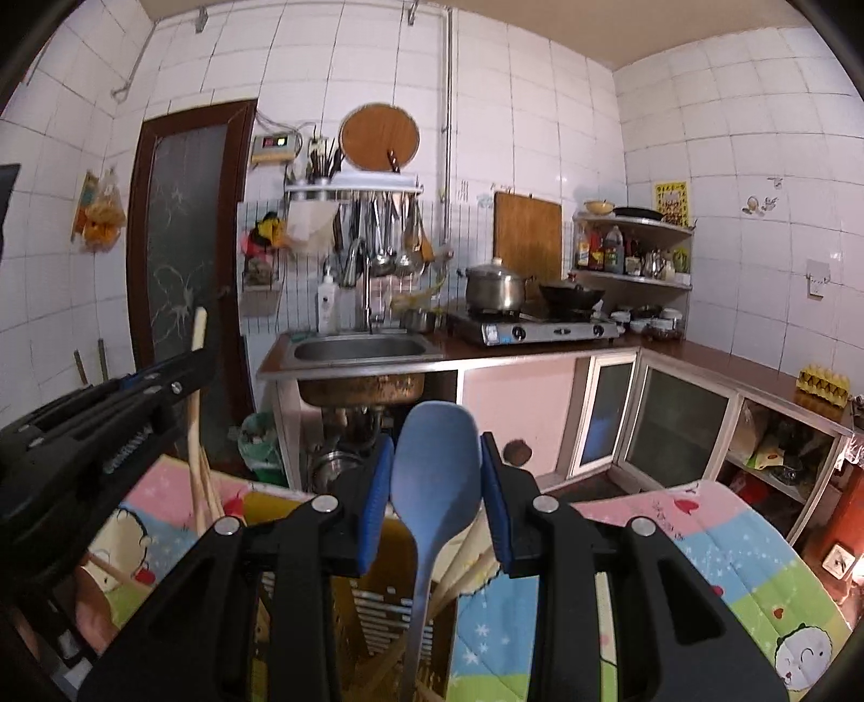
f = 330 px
1. Tell me the width of the pot at pixel [496, 288] in the real world. [m]
About 0.22 meters.
2. Please compute the straight-line distance between the pot at pixel [496, 288] and the spoon at pixel [436, 461]. [m]
About 1.17 meters.
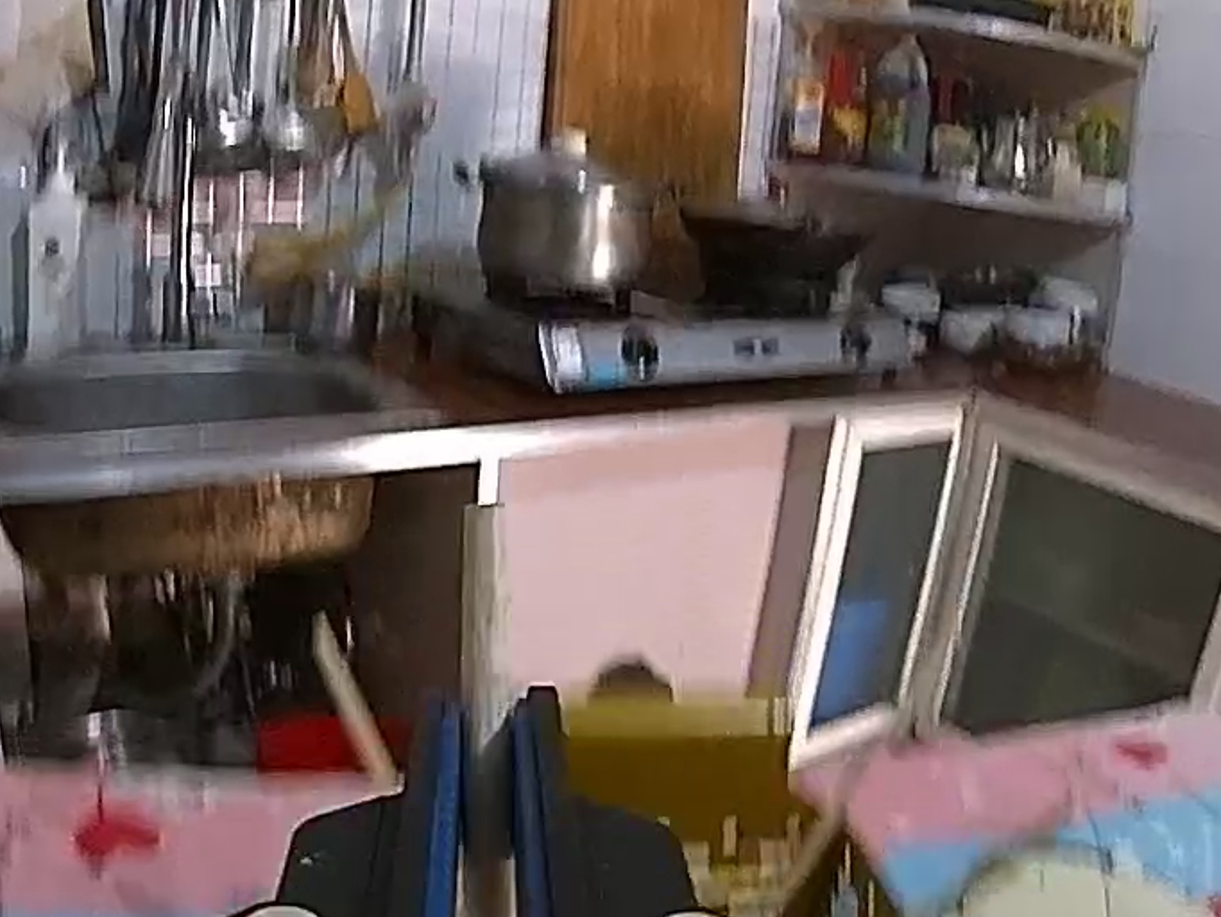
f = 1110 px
3. Please compute the straight-line distance between the pot at pixel [568, 230] and the cartoon-print quilt at pixel [1114, 867]. [m]
About 1.10 meters.
